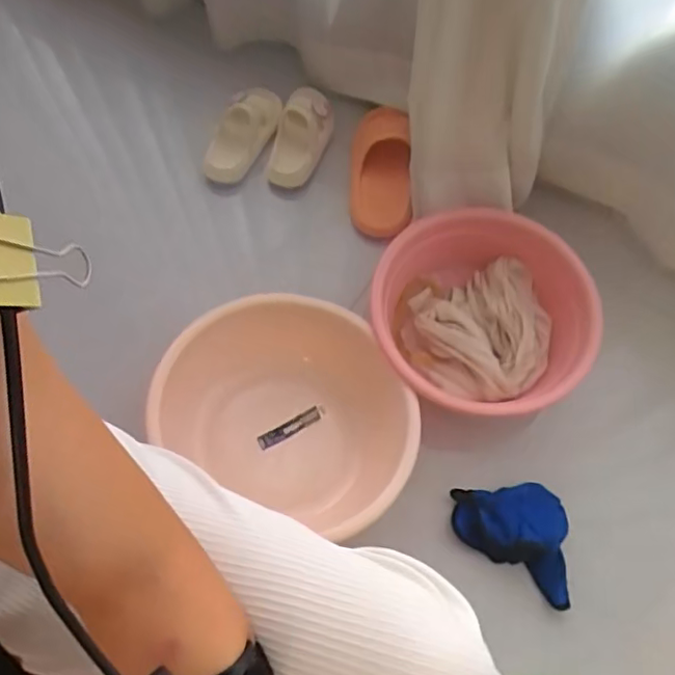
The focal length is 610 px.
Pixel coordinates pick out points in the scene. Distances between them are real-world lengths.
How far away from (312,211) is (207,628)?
75.2 centimetres

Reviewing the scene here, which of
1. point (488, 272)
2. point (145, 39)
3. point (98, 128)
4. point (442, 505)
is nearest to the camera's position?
point (442, 505)

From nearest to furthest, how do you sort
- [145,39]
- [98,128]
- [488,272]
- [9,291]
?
[9,291] → [488,272] → [145,39] → [98,128]

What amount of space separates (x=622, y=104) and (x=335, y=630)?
0.726 m

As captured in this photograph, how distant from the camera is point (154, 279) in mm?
1884

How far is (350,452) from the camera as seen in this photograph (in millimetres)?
821

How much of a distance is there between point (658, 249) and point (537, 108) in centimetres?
30.7

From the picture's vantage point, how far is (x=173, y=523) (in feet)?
1.087

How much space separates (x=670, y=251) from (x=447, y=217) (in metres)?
0.368

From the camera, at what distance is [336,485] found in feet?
2.667

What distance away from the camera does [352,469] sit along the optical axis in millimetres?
816

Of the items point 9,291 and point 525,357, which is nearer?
point 9,291

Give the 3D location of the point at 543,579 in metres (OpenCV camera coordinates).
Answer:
(0.260, 0.305, 0.767)

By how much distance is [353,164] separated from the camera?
0.981 meters

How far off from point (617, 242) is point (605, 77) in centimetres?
27.6

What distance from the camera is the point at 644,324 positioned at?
3.527 feet

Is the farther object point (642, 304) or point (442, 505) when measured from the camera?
point (642, 304)

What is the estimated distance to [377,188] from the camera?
95.8 centimetres

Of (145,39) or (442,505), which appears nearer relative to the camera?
(442,505)

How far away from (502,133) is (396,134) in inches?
7.44

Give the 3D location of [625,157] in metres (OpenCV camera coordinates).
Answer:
(0.395, -0.247, 0.835)

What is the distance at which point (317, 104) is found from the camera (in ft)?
3.161

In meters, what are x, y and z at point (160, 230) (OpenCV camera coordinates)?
(-0.507, -0.308, 1.743)
